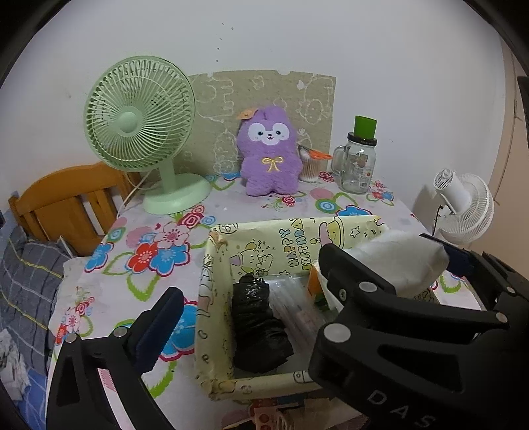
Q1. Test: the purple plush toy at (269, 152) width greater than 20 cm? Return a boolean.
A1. False

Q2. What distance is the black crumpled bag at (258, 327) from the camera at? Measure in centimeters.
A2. ~18.2 cm.

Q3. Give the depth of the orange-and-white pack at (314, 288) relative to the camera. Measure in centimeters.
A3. ~21.2 cm.

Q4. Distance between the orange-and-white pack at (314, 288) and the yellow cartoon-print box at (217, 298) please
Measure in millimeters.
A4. ~107 mm.

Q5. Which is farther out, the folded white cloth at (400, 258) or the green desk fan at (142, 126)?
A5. The green desk fan.

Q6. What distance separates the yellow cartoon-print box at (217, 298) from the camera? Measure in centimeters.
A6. ~16.1 cm.

